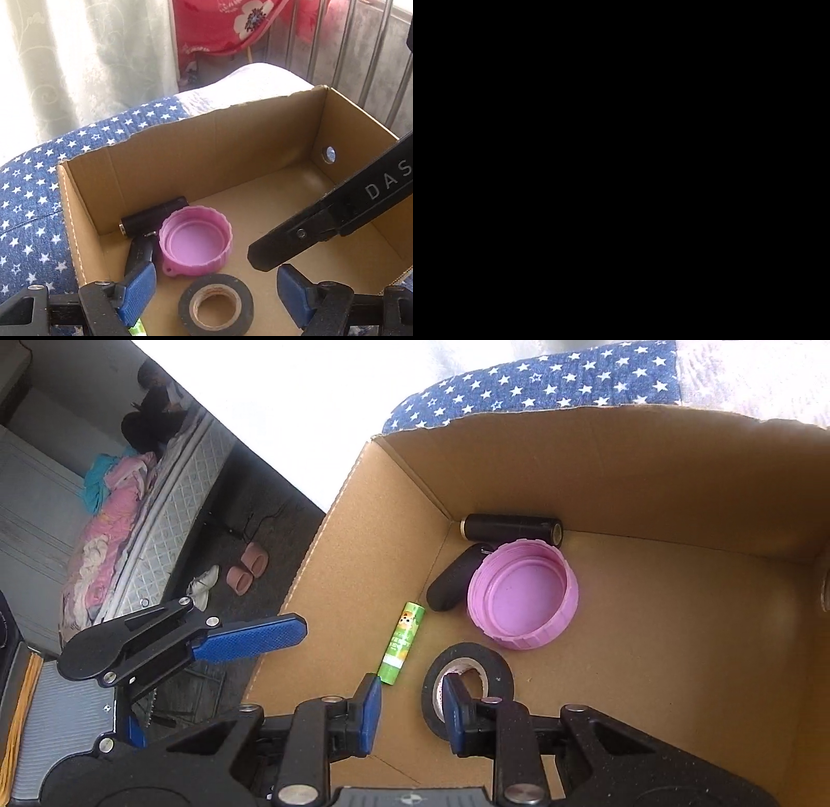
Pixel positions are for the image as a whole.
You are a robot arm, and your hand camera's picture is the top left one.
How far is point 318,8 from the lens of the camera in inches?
44.67

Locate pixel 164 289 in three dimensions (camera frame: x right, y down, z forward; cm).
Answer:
(-4.1, 11.4, 27.4)

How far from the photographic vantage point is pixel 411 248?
0.265 m

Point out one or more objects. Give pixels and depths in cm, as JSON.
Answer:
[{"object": "pale curtain", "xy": [73, 29], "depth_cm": 80.3}, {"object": "blue star-patterned cloth", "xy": [20, 205], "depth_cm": 36.1}, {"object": "black tape roll", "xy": [216, 308], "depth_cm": 25.7}, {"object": "pink lid", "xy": [196, 240], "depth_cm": 30.9}, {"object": "open cardboard box", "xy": [68, 213], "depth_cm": 21.1}]

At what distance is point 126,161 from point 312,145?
0.241 metres

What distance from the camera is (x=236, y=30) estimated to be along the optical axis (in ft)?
4.277

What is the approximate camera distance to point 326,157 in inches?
14.76

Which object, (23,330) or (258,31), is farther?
(258,31)

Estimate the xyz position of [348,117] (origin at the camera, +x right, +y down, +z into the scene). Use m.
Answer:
(0.159, -0.059, 0.317)

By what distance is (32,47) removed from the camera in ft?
2.295

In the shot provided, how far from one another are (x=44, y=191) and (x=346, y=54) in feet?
3.935

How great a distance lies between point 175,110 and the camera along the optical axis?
51.0 cm

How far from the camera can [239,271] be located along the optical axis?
290mm

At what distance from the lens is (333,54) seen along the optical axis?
3.866 ft

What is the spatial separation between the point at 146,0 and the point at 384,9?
0.848 m

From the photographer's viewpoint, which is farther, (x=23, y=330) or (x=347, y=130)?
(x=347, y=130)

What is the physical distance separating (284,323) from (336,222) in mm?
175

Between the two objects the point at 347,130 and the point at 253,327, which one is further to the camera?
the point at 347,130
